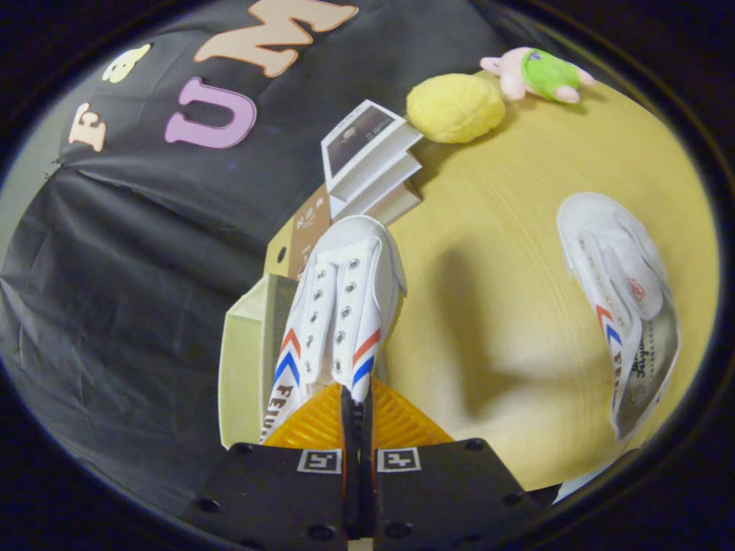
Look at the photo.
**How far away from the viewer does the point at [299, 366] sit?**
13.7 centimeters

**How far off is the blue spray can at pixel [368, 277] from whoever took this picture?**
No blue spray can in view, so I can't say.

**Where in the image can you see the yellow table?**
[514, 252]

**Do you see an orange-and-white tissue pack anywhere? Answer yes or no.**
no

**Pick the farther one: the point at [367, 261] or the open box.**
the open box

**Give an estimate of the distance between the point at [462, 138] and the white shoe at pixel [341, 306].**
34.6 centimeters

